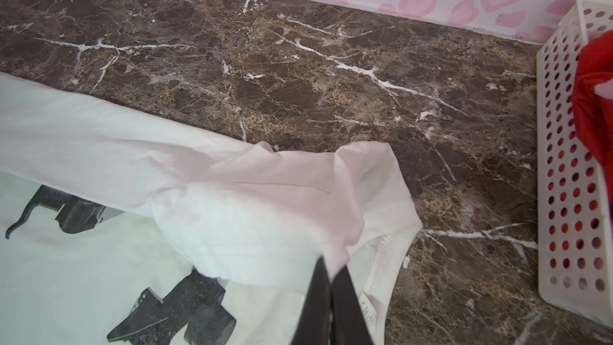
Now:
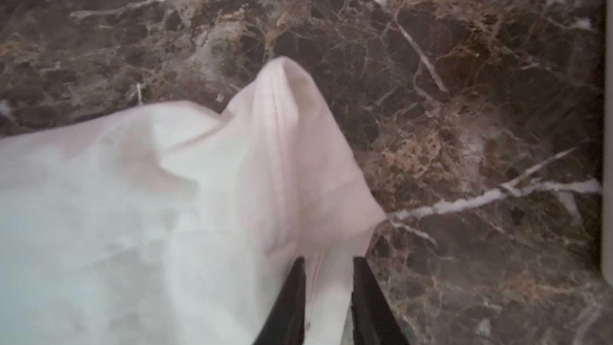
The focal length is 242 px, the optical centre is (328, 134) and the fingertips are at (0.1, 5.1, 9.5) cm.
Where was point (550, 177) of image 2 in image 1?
[509, 234]
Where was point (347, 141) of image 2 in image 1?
[408, 188]
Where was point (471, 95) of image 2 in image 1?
[468, 185]
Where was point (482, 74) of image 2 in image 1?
[474, 177]
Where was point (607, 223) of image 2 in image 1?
[539, 264]
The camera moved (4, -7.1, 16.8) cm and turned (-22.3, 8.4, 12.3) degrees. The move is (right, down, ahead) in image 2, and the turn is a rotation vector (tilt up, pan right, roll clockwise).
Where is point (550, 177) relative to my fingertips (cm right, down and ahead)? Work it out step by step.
In image 1: (509, 234)
Lens distortion: small
Corrected for the turn = (509, 234) rotated by (22.3, -8.4, -12.3) degrees = (457, 100)
Disparity in x = 457 - 550 = -93 px
Pixels from centre = 457 - 328 = 129 px
Depth = (focal length * move right - pixels from centre * move ahead) / disparity = (242 * 4 - 129 * 16.8) / (-93) = (968 - 2167.2) / (-93) = -1199.2 / (-93) = 12.9 cm
Right of the camera ~ 11.9 cm
Down from the camera ~ 2.1 cm
From the fingertips = (right, down, depth) - fingertips = (11.9, 2.1, 12.9) - (0.1, 5.1, 9.5) = (11.8, -3.0, 3.4) cm
Between the fingers? no
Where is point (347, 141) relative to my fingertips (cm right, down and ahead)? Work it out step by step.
In image 1: (408, 188)
Lens distortion: small, but non-square pixels can throw off triangulation
Depth by eye ~ 12.6 cm
Right of the camera = (x - centre x) * depth / focal length = (347 - 328) * 12.6 / 242 = 1.0 cm
Down from the camera = (y - centre y) * depth / focal length = (141 - 134) * 12.6 / 242 = 0.4 cm
From the fingertips = (right, down, depth) - fingertips = (1.0, 0.4, 12.6) - (0.1, 5.1, 9.5) = (0.9, -4.7, 3.1) cm
Between the fingers? no
